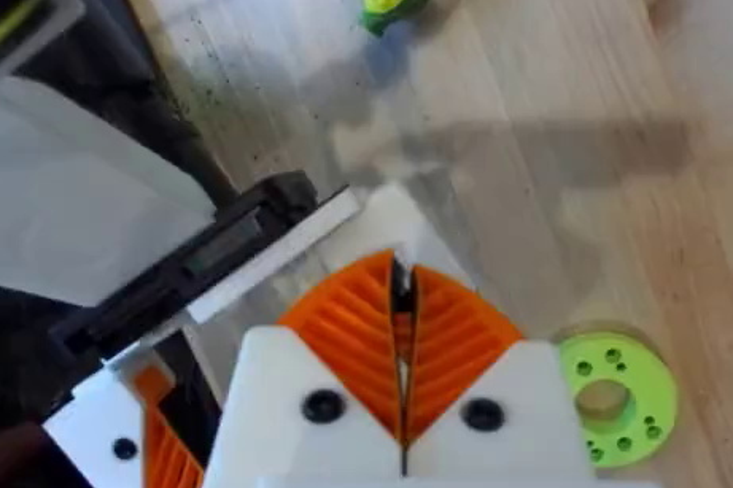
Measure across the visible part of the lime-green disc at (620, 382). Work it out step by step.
Real size ≈ 8.7 cm
Opposite edges: (604, 333), (645, 458)
Apparent size = sqrt((645 - 604)^2 + (458 - 333)^2) = 132 px
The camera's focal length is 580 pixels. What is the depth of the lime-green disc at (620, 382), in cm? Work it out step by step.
Distance = focal length * real size / apparent size = 580 * 8.7 / 132 = 38.2 cm
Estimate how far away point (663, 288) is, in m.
0.367
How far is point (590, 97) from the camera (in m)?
0.350
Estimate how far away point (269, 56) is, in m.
0.372
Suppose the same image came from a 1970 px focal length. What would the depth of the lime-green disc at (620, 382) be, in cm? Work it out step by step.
Distance = focal length * real size / apparent size = 1970 * 8.7 / 132 = 129.8 cm
